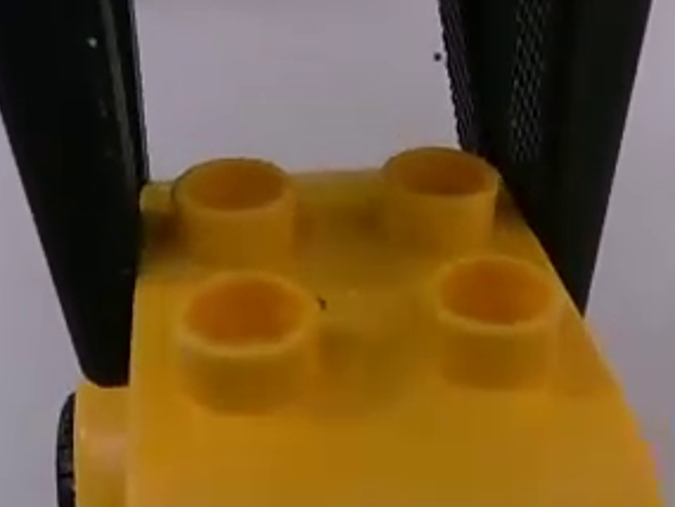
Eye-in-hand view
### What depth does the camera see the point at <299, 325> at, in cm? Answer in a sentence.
Looking through the camera, the point at <299, 325> is about 6 centimeters away.

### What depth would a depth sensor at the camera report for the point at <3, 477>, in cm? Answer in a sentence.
The camera is separated from the point at <3, 477> by 13 centimeters.

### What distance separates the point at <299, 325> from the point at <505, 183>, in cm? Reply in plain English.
Straight-line distance, the point at <299, 325> to the point at <505, 183>: 3 centimeters.

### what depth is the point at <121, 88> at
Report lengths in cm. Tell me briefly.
The point at <121, 88> sits 7 centimeters from the camera.

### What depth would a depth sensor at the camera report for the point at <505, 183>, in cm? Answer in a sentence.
The photo places the point at <505, 183> at a depth of 8 centimeters.

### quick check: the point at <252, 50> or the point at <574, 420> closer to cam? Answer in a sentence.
Between the point at <252, 50> and the point at <574, 420>, the one more in the foreground is the point at <574, 420>.

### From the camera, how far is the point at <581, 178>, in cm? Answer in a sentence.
The distance from the camera to the point at <581, 178> is 8 centimeters.

